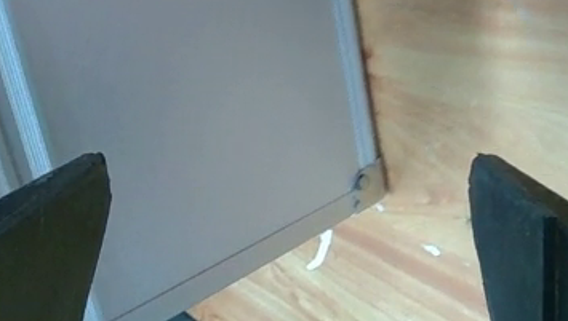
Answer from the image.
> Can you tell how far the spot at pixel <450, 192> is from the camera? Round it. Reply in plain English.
Around 0.23 m.
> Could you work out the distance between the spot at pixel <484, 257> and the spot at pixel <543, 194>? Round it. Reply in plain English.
About 0.03 m, straight-line.
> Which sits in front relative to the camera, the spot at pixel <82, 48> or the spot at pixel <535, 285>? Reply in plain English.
Should be the spot at pixel <535, 285>.
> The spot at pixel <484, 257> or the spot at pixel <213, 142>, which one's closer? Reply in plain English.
The spot at pixel <484, 257> is in front.
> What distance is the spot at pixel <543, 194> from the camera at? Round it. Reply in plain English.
0.12 m, roughly.
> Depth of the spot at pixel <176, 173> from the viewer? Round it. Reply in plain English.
Looks like 0.21 m.
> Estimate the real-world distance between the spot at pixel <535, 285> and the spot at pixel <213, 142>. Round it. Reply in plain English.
The distance is about 0.13 m.
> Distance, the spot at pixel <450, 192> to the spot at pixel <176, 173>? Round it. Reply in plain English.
I get 0.09 m.
